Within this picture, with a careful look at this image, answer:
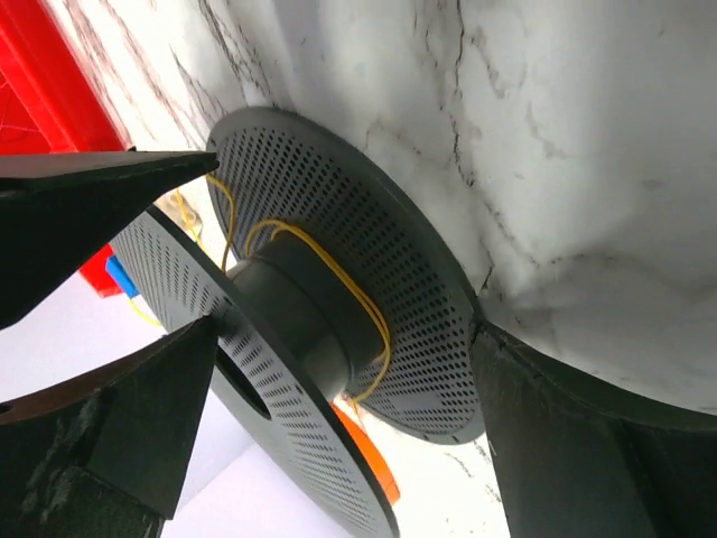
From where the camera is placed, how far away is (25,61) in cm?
28.9

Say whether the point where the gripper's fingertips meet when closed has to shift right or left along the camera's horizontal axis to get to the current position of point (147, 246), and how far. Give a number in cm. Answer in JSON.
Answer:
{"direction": "left", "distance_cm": 6.8}

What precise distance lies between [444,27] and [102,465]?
0.389ft

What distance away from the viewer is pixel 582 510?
0.247 feet

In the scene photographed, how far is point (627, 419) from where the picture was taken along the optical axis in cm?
6.6

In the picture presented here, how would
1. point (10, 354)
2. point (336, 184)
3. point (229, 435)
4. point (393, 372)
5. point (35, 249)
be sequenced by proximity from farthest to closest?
point (229, 435) > point (10, 354) > point (393, 372) > point (336, 184) > point (35, 249)

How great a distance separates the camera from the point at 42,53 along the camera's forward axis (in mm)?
297

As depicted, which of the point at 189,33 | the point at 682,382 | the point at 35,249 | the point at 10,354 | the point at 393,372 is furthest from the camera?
the point at 10,354

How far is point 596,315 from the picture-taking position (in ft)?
0.39

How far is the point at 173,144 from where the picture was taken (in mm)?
271

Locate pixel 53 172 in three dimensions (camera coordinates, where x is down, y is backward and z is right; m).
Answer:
(-0.020, -0.083, -0.059)

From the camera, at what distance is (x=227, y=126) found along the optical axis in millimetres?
198

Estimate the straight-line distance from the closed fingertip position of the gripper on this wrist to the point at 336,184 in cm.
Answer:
5.3

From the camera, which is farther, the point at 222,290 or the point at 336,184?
the point at 336,184

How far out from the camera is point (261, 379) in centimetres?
14.3

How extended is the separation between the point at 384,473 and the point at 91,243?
316 millimetres

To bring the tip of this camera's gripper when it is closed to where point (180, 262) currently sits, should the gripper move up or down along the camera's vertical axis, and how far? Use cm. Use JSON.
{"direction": "up", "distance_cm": 2.2}

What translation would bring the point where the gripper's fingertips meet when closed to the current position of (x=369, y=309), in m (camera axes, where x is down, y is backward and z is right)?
(-0.003, -0.046, 0.010)

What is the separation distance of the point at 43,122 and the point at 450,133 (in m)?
0.33

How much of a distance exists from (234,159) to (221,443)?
747mm

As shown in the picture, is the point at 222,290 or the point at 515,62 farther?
the point at 222,290

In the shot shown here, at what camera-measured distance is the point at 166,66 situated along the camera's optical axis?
21.6 cm

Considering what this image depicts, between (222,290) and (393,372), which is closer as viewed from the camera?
(222,290)

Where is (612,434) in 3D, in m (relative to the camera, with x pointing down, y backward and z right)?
(0.024, -0.065, 0.038)

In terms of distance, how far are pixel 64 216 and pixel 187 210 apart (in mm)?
250

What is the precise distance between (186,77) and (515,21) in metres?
0.17

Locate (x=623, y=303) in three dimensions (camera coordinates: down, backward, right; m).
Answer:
(0.007, -0.110, 0.066)
